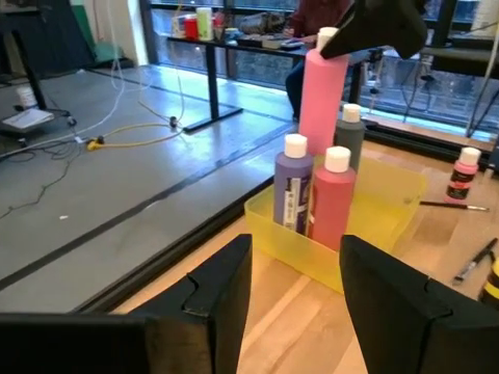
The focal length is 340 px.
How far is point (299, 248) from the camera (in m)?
0.424
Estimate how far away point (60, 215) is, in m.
1.926
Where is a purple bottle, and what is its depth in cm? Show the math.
Position in the image: (294, 162)
Edges: (274, 181), (309, 185)
Span in the image = √((309 - 274)² + (185 - 181)²) = 35 px
True span ≈ 4.5 cm
Distance = focal length · true span / span in the image = 340 · 4.5 / 35 = 43.7 cm
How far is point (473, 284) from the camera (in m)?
0.432
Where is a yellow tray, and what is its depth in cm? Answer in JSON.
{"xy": [389, 186], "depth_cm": 57.7}
